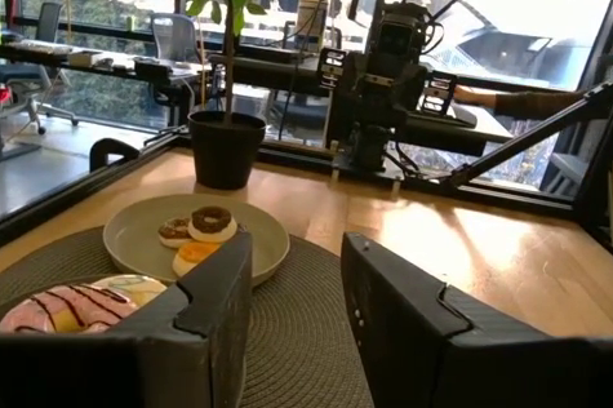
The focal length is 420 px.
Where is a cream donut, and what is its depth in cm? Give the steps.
Location: (213, 226)
Opposite edges: (189, 225), (236, 225)
Apparent span = 236 - 189 = 47 px
Actual span ≈ 4.9 cm
Distance from the camera = focal length * actual span / apparent span = 420 * 4.9 / 47 = 43.8 cm
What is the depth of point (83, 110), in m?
3.80
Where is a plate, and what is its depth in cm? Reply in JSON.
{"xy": [142, 257], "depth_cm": 42.3}
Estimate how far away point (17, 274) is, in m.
0.37
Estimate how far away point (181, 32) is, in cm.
299.4
